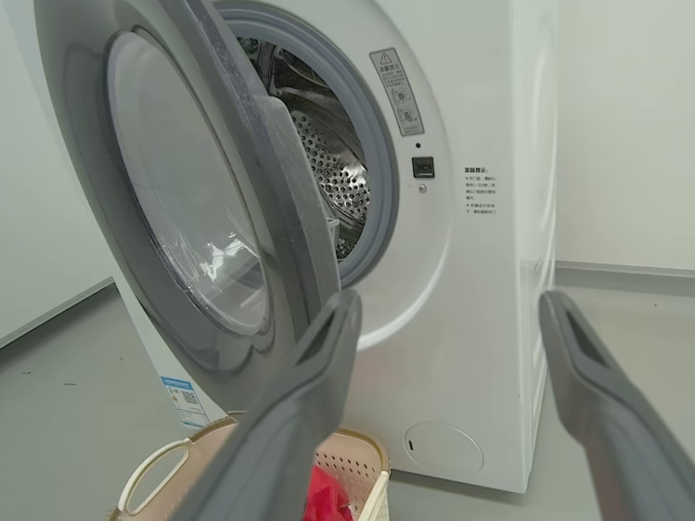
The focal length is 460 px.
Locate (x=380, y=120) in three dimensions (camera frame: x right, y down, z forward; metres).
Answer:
(0.031, -0.133, 0.449)

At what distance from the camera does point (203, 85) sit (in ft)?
0.901

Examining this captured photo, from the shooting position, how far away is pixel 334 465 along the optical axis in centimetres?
58.1

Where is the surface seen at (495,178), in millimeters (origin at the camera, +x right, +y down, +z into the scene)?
(131, -75, 402)

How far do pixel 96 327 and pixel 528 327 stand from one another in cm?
127.7

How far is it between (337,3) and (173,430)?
0.778m

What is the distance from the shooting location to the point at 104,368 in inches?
45.98

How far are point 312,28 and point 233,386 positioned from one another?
1.162ft

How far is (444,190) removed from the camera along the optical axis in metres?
0.442

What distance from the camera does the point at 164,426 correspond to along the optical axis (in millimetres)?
896

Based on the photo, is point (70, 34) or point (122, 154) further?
point (122, 154)

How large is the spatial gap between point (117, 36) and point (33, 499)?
753 mm

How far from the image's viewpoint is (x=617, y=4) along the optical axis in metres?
0.747

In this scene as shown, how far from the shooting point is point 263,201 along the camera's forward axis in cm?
27.3

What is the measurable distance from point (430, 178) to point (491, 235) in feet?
0.272

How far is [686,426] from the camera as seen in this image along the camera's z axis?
0.555 meters

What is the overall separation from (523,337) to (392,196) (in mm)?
205

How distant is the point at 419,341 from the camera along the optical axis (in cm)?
51.2

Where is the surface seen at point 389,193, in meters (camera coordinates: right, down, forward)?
(0.041, -0.068, 0.471)

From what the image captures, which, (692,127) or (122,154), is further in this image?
(692,127)

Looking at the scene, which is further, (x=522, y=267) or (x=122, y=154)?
(x=122, y=154)

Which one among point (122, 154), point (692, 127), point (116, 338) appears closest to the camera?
point (122, 154)

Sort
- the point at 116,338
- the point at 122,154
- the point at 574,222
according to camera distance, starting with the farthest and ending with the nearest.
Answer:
the point at 116,338 > the point at 574,222 > the point at 122,154
